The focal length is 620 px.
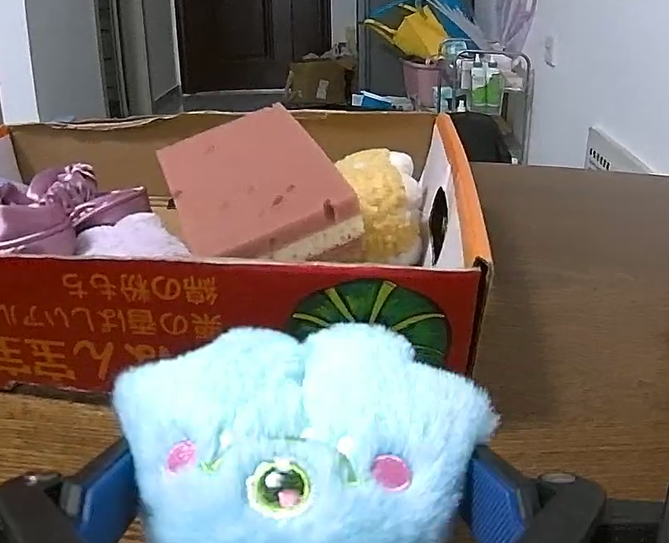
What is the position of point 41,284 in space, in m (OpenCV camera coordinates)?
(-0.106, 0.004, 0.207)

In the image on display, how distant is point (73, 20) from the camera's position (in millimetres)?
2766

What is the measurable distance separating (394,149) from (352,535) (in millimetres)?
323

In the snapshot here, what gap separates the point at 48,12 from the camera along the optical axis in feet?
8.225

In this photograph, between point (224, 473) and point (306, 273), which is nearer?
point (224, 473)

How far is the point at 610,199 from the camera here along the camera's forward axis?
45.4 centimetres

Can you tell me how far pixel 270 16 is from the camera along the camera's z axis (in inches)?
172.27

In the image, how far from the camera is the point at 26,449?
21.0 centimetres

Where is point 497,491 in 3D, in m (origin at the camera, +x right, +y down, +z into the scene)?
(0.030, 0.040, 0.104)

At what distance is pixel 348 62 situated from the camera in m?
4.021

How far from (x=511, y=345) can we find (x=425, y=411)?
0.544 ft

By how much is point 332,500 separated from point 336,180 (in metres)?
0.166

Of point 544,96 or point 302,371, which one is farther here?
point 544,96

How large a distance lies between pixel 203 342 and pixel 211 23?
4.683 metres

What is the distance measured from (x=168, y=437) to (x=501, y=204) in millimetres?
363

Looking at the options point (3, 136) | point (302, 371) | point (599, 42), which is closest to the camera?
point (302, 371)

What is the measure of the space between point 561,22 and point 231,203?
1582mm

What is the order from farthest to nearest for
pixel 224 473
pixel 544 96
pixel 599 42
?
pixel 544 96
pixel 599 42
pixel 224 473

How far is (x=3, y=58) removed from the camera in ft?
7.792

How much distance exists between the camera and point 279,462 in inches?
4.34

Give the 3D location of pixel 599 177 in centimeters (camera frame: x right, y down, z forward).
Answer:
(23.2, -8.4, 50.1)

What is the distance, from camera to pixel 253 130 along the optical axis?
296 millimetres

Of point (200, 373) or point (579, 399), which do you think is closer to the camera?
point (200, 373)
